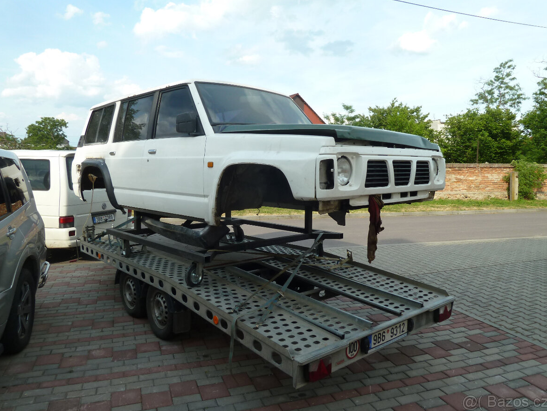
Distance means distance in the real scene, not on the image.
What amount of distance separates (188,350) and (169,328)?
298mm

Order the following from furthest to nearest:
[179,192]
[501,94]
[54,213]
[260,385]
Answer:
[501,94]
[54,213]
[179,192]
[260,385]

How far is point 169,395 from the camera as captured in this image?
318 cm

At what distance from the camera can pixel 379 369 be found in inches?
144

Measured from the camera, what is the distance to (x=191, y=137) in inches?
160

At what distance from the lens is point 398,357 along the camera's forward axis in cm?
391

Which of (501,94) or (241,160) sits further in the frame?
(501,94)

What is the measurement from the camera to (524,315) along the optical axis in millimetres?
4998

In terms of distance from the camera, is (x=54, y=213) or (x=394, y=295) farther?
(x=54, y=213)

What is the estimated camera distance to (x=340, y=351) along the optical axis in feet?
9.08

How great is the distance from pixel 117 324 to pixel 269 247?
2.22 metres

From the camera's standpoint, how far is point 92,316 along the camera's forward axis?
490 cm

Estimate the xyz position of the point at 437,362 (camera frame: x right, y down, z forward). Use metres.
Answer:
(1.55, 1.48, 3.79)

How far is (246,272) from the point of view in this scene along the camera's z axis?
417 centimetres

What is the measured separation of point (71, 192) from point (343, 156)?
596cm

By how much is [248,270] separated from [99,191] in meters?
4.29

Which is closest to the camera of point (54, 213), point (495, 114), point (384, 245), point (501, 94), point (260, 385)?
point (260, 385)

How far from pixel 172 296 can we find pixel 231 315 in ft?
3.07

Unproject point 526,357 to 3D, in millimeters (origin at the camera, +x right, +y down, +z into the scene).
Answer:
(2457, 1476, 3908)

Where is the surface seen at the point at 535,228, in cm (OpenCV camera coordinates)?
(871, 75, 1338)

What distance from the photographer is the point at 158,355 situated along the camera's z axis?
3891 mm

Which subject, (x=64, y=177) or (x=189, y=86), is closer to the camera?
(x=189, y=86)

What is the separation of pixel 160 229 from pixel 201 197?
3.54ft
